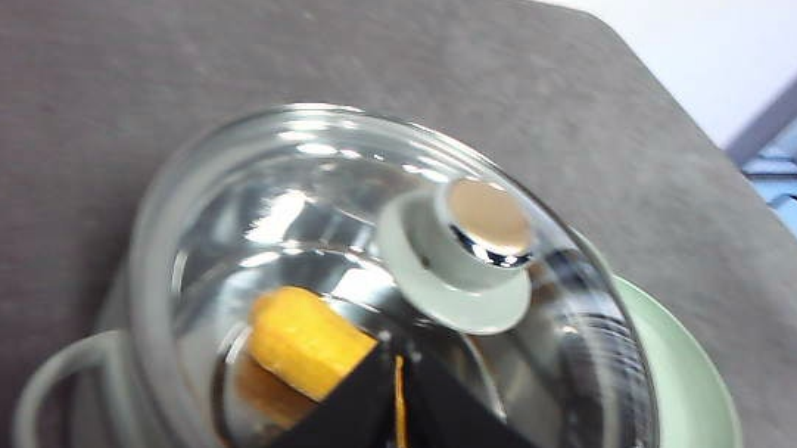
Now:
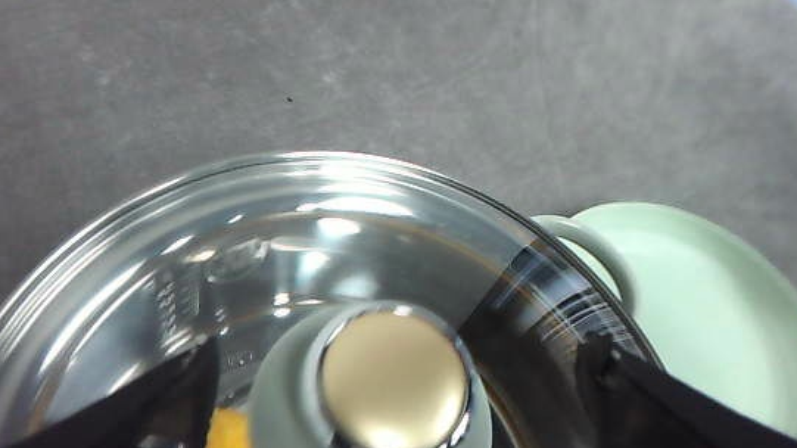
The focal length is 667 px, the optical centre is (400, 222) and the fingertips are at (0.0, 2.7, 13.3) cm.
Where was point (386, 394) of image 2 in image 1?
[483, 222]
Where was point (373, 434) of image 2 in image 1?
[473, 236]
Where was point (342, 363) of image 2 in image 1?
[459, 199]
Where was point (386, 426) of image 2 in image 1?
[481, 237]
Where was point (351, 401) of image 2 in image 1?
[462, 218]
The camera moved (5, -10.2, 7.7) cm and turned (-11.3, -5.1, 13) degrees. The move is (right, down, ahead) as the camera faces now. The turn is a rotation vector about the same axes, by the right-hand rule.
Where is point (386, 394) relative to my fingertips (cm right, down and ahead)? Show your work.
Same point in image 1: (483, 222)
Lens distortion: small
Without the rotation = (483, 222) rotated by (11.3, 5.1, -13) degrees = (529, 62)
Parallax in y = 62 - 394 = -332 px
Pixels from centre = 62 - 222 = -160 px
Depth = (focal length × move down - pixels from centre × move ahead) / parallax = (667 × (-10.2) - (-160) × 7.7) / (-332) = (-6803.4 - (-1232)) / (-332) = -5571.4 / (-332) = 16.8 cm
Right of the camera = (x - centre x) × depth / focal length = (386 - 400) × 16.8 / 667 = -0.4 cm
Down from the camera = (y - centre y) × depth / focal length = (394 - 222) × 16.8 / 667 = 4.3 cm
Offset = (right, down, depth) - fingertips = (-0.4, 4.3, 16.8) - (0.0, 2.7, 13.3) = (-0.4, 1.6, 3.5) cm
Would closing now pinch that exact spot? no
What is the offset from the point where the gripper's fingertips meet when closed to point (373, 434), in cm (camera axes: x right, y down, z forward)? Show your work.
Same point in image 1: (473, 236)
Lens distortion: small
Without the rotation = (473, 236) rotated by (11.3, 5.1, -13) degrees = (522, 79)
Parallax in y = 79 - 434 = -355 px
Pixels from centre = 79 - 222 = -143 px
Depth = (focal length × move down - pixels from centre × move ahead) / parallax = (667 × (-10.2) - (-143) × 7.7) / (-355) = (-6803.4 - (-1101.1)) / (-355) = -5702.3 / (-355) = 16.1 cm
Right of the camera = (x - centre x) × depth / focal length = (373 - 400) × 16.1 / 667 = -0.7 cm
Down from the camera = (y - centre y) × depth / focal length = (434 - 222) × 16.1 / 667 = 5.1 cm
Offset = (right, down, depth) - fingertips = (-0.7, 5.1, 16.1) - (0.0, 2.7, 13.3) = (-0.7, 2.4, 2.8) cm
Would closing now pinch that exact spot? no
